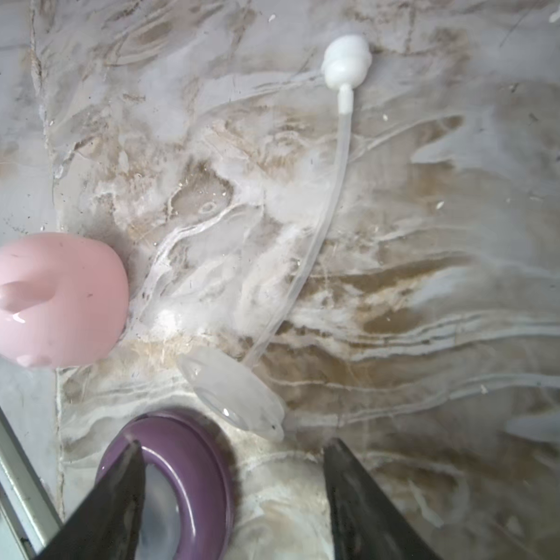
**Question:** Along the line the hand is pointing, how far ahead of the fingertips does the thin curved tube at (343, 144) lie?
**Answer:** 0.081 meters in the pointing direction.

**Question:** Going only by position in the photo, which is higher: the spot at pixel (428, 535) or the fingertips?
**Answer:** In the photo, the fingertips appear higher than the spot at pixel (428, 535).

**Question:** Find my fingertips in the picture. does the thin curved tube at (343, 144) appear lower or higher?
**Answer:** In the picture, the thin curved tube at (343, 144) appears higher than the fingertips.

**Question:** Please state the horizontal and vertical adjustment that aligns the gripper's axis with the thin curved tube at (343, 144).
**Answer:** About 0.045 meters to the right and 0.076 meters up.

